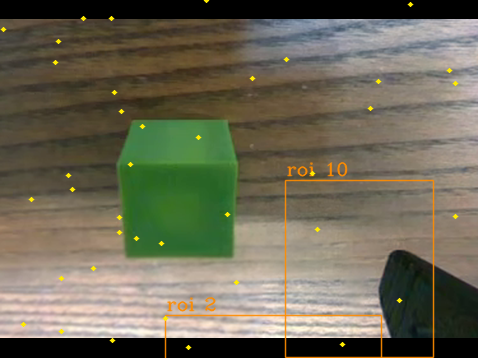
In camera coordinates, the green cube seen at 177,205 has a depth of 9.1 centimeters.
